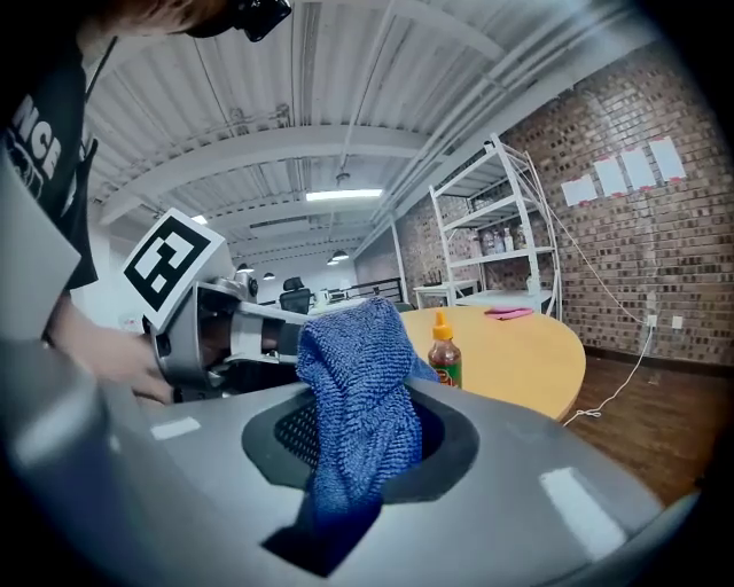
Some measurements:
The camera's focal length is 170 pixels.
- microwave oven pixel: can't see any microwave oven
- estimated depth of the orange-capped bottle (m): 0.24
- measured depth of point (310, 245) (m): 5.01
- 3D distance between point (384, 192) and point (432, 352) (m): 3.69
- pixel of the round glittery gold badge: no round glittery gold badge visible
